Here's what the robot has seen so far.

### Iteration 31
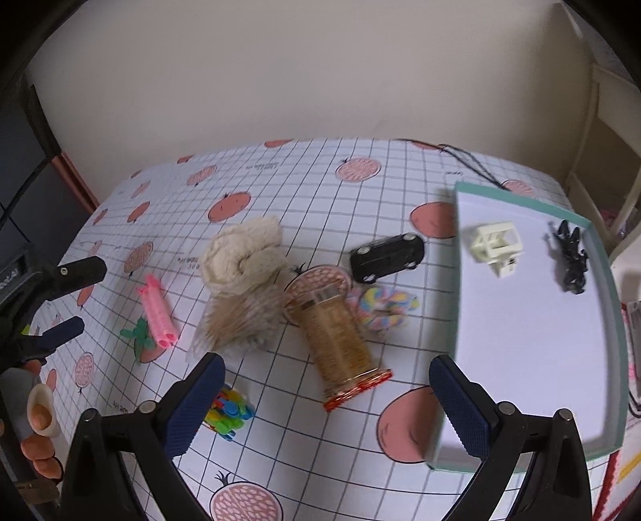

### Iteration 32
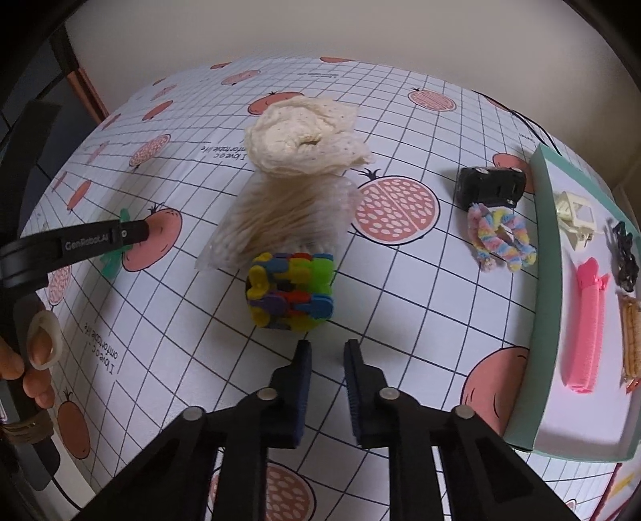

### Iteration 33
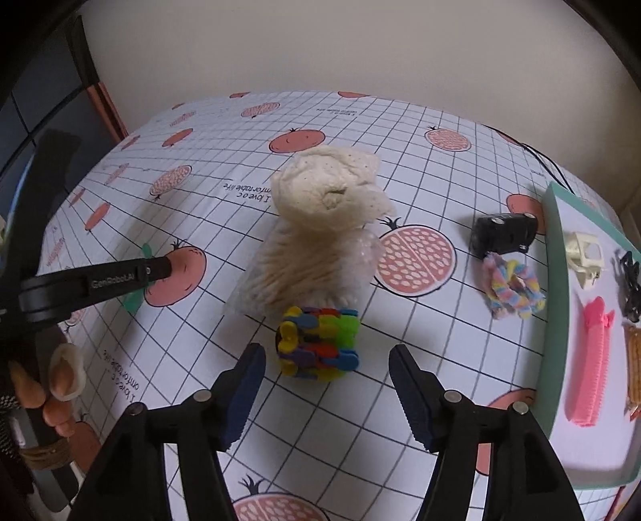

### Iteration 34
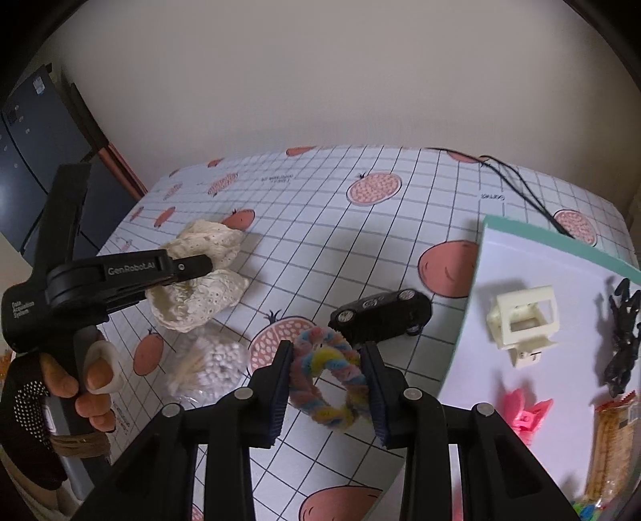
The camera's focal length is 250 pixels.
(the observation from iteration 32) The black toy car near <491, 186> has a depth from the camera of 0.139 m.

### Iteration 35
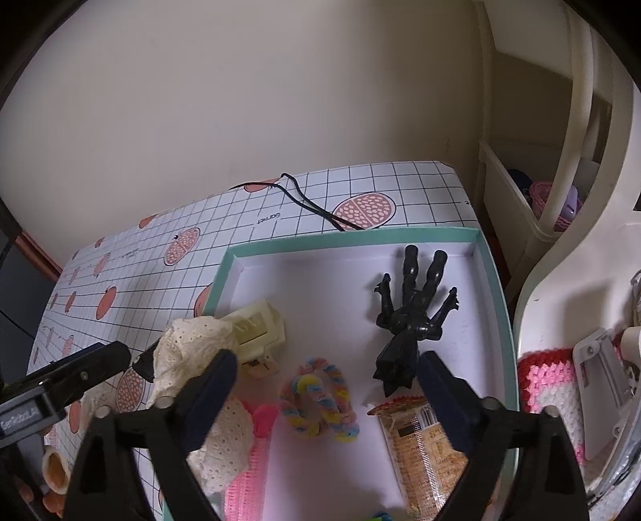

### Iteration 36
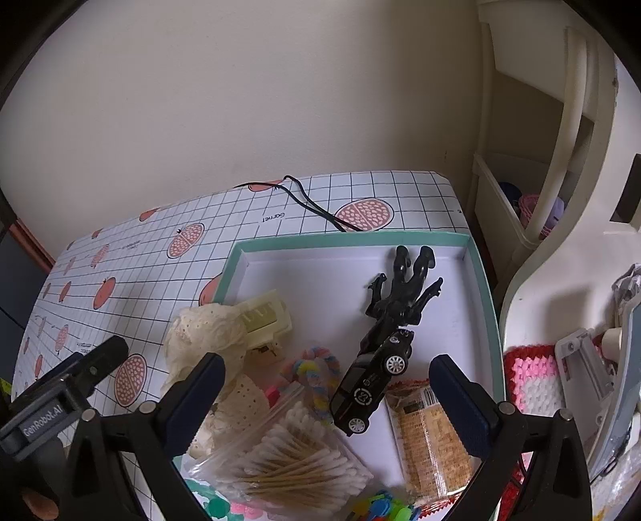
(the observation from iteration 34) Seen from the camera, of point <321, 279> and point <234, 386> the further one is point <321, 279>.
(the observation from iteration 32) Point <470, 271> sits 0.142 m from the camera.
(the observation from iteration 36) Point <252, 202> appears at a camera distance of 0.338 m.
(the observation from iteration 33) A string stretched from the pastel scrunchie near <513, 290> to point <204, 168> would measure 0.350 m.
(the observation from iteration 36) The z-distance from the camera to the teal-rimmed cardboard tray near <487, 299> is 0.158 m.
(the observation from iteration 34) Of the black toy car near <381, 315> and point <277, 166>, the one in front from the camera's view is the black toy car near <381, 315>.
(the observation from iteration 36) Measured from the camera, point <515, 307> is 0.164 m away.
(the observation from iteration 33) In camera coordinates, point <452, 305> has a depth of 0.154 m.
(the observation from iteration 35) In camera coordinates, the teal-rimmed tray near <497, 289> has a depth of 0.139 m.
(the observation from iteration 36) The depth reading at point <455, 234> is 0.192 m.
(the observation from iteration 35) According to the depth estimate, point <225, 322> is 0.159 m from the camera.
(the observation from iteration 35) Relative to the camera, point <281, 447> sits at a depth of 0.144 m.
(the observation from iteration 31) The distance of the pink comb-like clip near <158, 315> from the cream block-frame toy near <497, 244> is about 0.356 m.
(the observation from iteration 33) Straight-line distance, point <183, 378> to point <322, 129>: 0.322 m.
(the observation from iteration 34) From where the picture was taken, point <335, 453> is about 0.142 m away.
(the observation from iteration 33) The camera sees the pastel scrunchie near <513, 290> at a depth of 0.125 m.
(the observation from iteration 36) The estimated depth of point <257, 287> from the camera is 0.239 m.
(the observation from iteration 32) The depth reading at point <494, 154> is 0.188 m.
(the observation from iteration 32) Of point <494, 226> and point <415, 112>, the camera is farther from point <415, 112>.
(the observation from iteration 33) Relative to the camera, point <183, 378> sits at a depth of 0.145 m.
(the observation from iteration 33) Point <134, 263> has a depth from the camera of 0.108 m.
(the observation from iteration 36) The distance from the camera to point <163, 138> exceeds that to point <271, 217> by 0.048 m.
